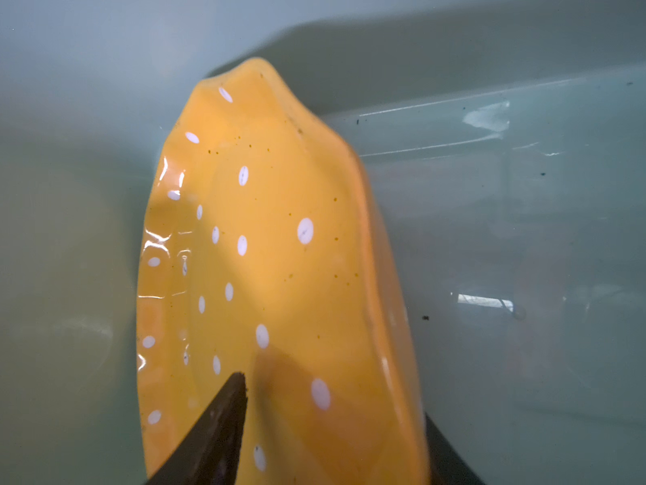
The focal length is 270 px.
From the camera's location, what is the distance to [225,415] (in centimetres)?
7.5

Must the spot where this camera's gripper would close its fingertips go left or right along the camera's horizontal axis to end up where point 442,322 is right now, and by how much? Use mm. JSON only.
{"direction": "right", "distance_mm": 66}

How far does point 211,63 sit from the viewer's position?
107 millimetres

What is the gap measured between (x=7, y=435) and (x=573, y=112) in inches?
11.54

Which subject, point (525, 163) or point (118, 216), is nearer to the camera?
point (525, 163)

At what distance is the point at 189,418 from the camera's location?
0.477 feet

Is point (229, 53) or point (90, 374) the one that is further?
point (90, 374)

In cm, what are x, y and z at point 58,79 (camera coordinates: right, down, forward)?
(-11.5, -6.6, 11.0)

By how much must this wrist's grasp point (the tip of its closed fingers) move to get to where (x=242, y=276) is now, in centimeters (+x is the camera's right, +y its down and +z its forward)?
(-2.8, -3.4, 1.4)

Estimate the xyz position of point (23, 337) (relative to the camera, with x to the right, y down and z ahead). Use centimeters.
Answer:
(-14.6, 4.3, 12.7)

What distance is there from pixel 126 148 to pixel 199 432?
0.167 m

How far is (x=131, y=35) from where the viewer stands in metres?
0.092

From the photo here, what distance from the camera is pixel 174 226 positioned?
0.167 m

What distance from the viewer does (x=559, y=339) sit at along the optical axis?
131mm

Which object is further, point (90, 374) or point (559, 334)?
point (90, 374)

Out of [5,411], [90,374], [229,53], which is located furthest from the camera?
[90,374]

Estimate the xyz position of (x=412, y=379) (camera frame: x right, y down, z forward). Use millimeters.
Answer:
(20, 29, 64)

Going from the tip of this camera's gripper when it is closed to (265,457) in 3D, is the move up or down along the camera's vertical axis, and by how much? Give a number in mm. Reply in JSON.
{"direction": "down", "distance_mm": 20}

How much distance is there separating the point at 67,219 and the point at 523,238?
0.770 ft

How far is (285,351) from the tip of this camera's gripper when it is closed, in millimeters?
18

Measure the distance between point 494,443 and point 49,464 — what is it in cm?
22.7

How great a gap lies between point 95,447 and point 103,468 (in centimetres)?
1.4

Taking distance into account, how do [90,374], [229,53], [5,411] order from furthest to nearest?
1. [90,374]
2. [5,411]
3. [229,53]

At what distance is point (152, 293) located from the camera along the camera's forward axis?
0.169 m

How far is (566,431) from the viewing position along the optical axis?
13.1 centimetres

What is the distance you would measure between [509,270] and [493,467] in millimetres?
90

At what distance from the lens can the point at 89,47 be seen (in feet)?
0.321
